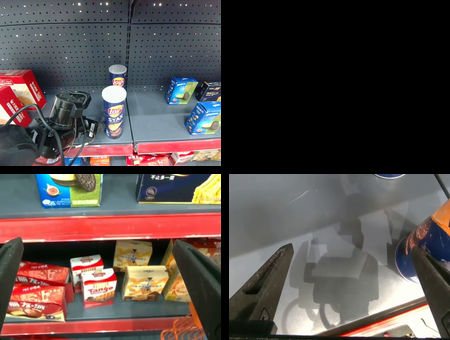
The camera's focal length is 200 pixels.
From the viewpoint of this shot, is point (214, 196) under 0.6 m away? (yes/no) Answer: Yes
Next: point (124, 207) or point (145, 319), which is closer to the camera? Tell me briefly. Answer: Point (124, 207) is nearer.
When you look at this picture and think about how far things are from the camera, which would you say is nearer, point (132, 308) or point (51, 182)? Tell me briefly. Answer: Point (51, 182).
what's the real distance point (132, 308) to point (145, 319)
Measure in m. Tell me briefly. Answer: The distance is about 0.040 m.
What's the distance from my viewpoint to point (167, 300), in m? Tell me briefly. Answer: Roughly 0.555 m from the viewpoint.
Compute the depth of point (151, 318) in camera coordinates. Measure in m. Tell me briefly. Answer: I'd say 0.521 m.
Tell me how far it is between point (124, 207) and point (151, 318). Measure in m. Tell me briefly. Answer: Estimated: 0.345 m.
